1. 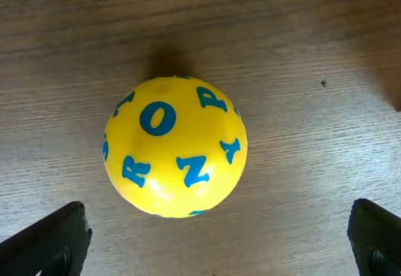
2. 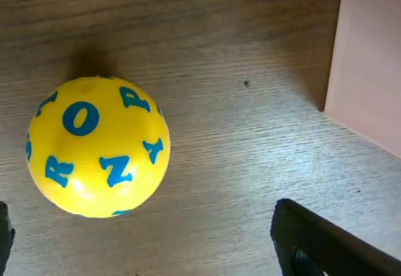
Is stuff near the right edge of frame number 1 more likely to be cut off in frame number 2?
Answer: No.
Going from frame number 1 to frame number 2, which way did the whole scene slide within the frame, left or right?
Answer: Left.
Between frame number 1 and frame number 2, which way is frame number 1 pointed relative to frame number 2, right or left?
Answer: Left.
